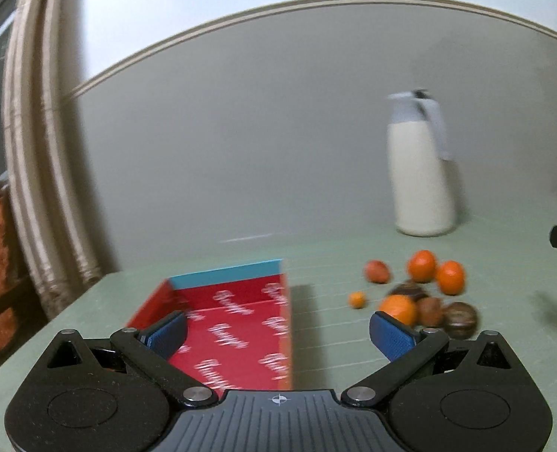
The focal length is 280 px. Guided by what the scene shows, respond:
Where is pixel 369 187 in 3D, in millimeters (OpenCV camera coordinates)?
(196, -84, 576)

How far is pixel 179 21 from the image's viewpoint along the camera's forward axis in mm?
534

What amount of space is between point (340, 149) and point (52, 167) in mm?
733

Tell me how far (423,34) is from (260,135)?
1.534 feet

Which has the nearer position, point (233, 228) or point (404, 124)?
point (404, 124)

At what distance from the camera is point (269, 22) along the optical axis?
0.509 metres

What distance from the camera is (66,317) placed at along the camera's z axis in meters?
0.406

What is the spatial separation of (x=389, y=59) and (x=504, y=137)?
13.67 inches

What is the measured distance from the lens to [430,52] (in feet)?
1.578

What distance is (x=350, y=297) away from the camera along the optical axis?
307 millimetres

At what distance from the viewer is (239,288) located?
0.363 metres

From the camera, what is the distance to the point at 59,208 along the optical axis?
0.582 meters

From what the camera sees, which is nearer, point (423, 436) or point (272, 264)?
point (423, 436)

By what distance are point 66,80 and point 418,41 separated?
3.208 ft

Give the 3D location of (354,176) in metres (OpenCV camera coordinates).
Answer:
(0.161, -0.108, 0.574)

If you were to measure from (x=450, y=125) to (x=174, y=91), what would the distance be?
0.636 m

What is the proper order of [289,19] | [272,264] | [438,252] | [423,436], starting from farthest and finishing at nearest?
[289,19] > [438,252] > [272,264] > [423,436]

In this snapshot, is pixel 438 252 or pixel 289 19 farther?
pixel 289 19

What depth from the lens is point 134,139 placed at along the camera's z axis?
1.986 feet

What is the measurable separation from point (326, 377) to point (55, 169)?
0.774 metres

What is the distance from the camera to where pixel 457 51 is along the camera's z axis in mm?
468

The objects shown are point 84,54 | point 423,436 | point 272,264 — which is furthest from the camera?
point 84,54

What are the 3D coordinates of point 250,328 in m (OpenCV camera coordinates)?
(-0.032, 0.119, 0.307)
